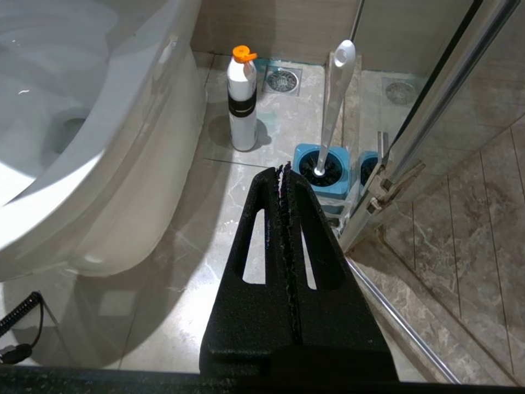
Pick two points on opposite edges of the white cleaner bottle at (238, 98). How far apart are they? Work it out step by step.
Actual size ≈ 5.4 cm
Edges: (228, 98), (256, 98)
Size in the image = 256 - 228 = 28 px
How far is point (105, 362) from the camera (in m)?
0.625
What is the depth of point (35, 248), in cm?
37.6
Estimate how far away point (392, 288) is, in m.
0.623
